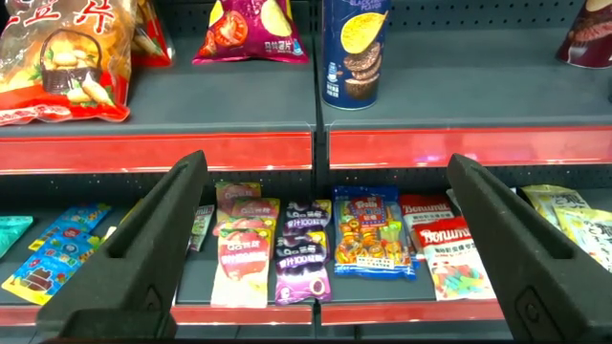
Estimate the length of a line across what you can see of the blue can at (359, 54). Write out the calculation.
Actual span ≈ 6.1 cm
Edges: (323, 54), (381, 55)
Span in the image = √((381 - 323)² + (55 - 54)²) = 58 px
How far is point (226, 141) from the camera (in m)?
0.324
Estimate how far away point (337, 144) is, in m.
0.320
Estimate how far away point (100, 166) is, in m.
0.341
